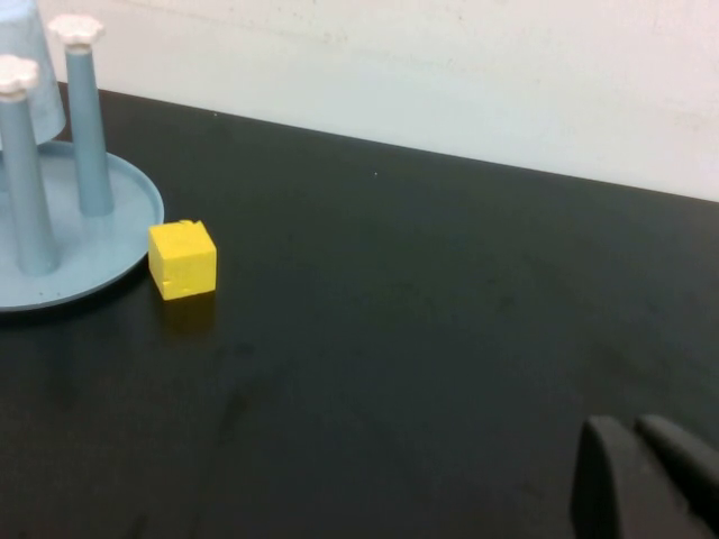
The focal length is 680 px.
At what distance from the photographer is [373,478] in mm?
300

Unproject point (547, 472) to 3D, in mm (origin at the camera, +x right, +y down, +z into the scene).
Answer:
(93, 92, 321)

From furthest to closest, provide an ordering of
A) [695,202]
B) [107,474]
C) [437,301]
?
[695,202] → [437,301] → [107,474]

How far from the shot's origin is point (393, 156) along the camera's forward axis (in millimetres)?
522

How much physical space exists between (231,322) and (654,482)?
0.286 m

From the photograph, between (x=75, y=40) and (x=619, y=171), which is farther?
(x=619, y=171)

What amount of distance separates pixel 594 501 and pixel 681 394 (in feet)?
1.032

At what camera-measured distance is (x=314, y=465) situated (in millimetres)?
300

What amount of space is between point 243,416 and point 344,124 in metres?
0.292

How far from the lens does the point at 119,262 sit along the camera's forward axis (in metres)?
0.371

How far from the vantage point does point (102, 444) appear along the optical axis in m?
0.290

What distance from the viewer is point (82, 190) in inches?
15.54

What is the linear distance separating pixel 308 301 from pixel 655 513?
0.995 ft

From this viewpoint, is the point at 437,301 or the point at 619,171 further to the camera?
the point at 619,171

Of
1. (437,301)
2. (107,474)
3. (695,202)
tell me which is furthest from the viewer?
(695,202)

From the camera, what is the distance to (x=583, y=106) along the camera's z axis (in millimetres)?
517

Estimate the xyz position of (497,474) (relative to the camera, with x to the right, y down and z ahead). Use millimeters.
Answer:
(68, 91, 315)

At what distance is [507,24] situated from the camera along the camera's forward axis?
48.1 cm

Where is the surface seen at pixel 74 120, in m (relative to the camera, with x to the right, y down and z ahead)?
(-0.151, -0.086, 0.375)

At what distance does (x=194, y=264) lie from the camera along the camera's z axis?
0.354m

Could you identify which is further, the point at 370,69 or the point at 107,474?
the point at 370,69

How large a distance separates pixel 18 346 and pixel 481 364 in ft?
0.759
